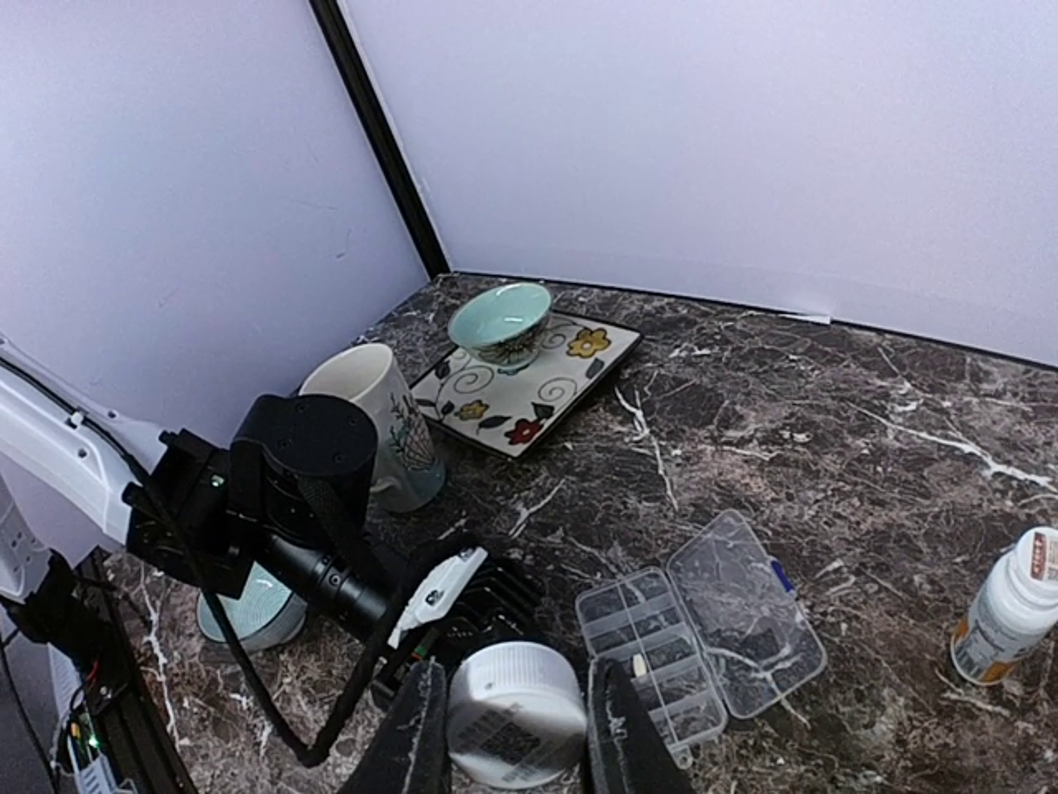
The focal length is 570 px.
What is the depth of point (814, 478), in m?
0.397
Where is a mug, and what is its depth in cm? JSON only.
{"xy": [420, 467], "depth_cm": 49.7}
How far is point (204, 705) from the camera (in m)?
0.395
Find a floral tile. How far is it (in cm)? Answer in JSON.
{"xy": [501, 409], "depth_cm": 57.8}
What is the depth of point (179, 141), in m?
0.624
